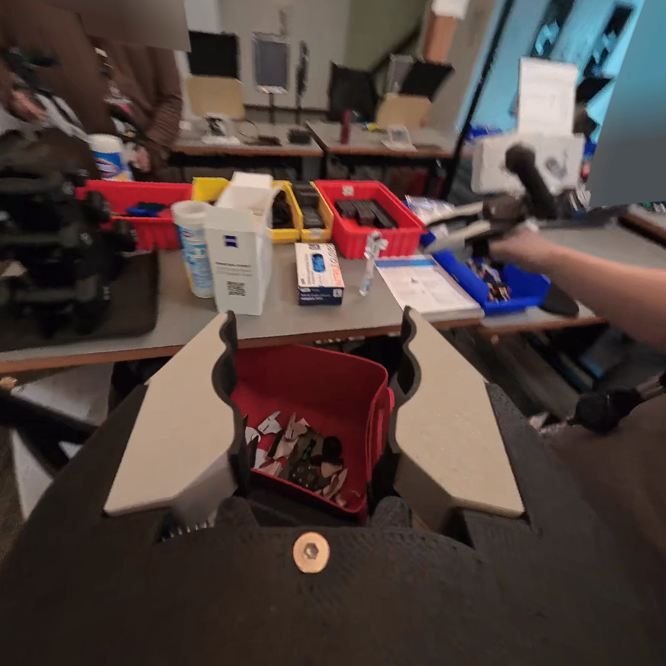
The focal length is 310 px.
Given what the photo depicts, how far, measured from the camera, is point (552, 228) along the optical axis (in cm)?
149.5

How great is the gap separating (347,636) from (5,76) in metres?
1.439

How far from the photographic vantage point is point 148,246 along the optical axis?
2.901 feet

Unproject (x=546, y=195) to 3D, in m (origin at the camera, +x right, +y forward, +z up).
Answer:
(0.301, 0.456, 0.194)

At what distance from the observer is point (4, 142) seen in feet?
11.734

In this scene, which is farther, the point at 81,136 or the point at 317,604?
the point at 81,136

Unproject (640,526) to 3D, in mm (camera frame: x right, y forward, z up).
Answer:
(331, 346, -209)

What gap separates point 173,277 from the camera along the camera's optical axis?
0.815m

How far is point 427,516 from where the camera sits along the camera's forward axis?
0.068 m

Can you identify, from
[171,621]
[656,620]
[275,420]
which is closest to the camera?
[171,621]

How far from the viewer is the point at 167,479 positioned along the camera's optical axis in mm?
63

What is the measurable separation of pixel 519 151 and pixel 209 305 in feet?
2.189

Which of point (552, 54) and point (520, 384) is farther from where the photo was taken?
point (552, 54)

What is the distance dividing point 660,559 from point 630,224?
188.1 centimetres

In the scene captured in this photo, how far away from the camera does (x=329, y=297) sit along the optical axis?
0.788 metres

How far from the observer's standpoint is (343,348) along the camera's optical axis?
1337 millimetres

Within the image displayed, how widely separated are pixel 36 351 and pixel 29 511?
0.369m

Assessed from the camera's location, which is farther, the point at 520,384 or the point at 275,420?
the point at 520,384

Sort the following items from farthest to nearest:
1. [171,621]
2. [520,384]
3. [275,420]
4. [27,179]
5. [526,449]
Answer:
[520,384], [275,420], [27,179], [526,449], [171,621]

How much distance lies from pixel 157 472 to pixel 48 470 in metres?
0.392

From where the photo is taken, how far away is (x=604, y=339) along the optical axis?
1.952 meters

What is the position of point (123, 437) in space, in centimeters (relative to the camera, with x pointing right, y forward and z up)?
(-5.1, 7.2, -2.5)

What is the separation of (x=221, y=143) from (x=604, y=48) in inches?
257.61
